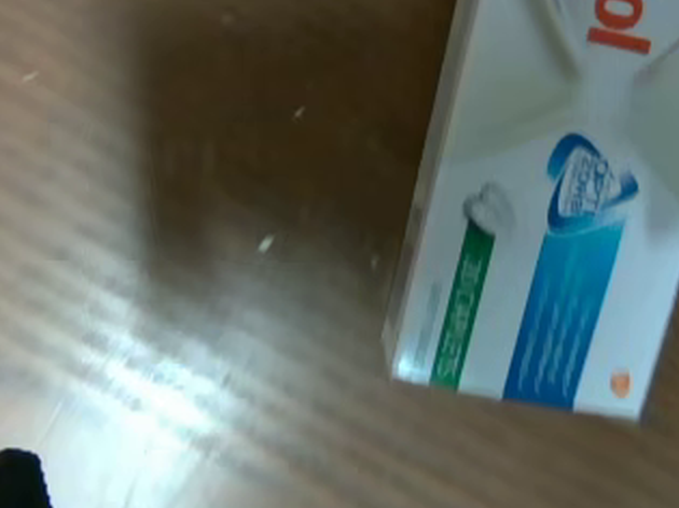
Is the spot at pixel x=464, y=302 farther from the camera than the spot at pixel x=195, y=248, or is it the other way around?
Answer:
spot at pixel x=195, y=248
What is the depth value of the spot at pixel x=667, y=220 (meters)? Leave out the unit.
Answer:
0.125
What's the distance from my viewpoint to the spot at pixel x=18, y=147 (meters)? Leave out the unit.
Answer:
0.144
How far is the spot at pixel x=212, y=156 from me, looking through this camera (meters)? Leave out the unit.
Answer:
0.146
